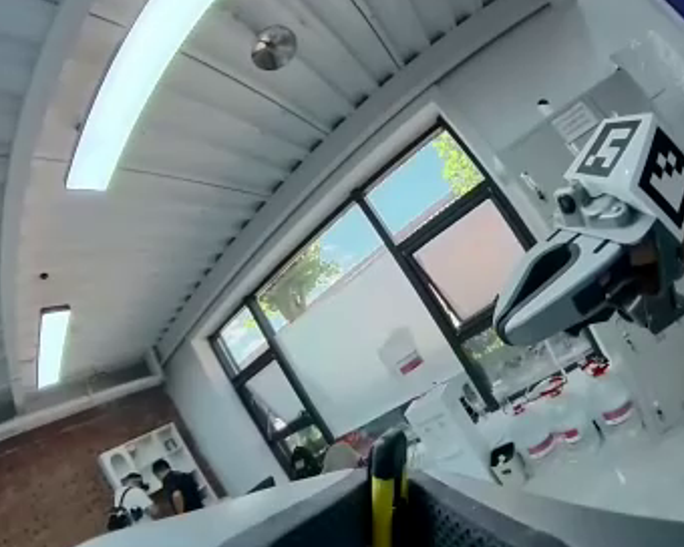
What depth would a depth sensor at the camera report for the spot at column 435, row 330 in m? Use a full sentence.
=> The picture puts the spot at column 435, row 330 at a depth of 2.80 metres.
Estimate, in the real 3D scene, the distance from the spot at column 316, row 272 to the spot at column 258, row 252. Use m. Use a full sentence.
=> The distance from the spot at column 316, row 272 to the spot at column 258, row 252 is 0.68 metres.
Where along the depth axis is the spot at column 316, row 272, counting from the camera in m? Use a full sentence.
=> Measured from the camera, the spot at column 316, row 272 is 3.48 metres away.
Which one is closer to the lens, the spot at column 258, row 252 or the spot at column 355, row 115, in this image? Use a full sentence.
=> Looking at the spot at column 258, row 252 and the spot at column 355, row 115, what sits nearer the lens is the spot at column 355, row 115.
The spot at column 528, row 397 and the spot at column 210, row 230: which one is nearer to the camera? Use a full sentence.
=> The spot at column 528, row 397 and the spot at column 210, row 230 differ in depth, and the closer of them is the spot at column 528, row 397.
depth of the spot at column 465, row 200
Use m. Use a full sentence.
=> The range from the camera to the spot at column 465, row 200 is 2.63 metres.
